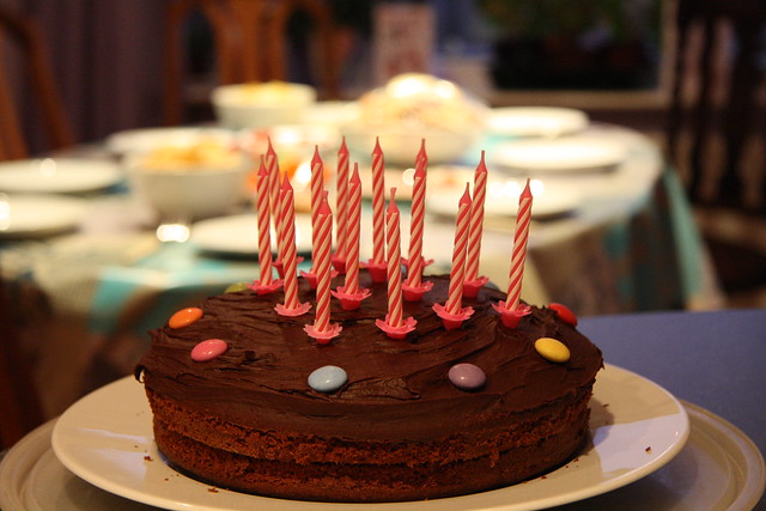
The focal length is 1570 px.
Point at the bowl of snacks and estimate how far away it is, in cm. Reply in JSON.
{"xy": [417, 120], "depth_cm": 277.0}
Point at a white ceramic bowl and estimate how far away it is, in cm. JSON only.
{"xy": [189, 187], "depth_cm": 232.2}
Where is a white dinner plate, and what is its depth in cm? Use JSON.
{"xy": [508, 200], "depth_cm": 237.5}
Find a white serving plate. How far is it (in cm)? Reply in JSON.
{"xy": [560, 154], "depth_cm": 286.0}
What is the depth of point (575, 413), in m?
1.483
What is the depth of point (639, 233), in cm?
251.5
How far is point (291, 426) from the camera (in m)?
1.443
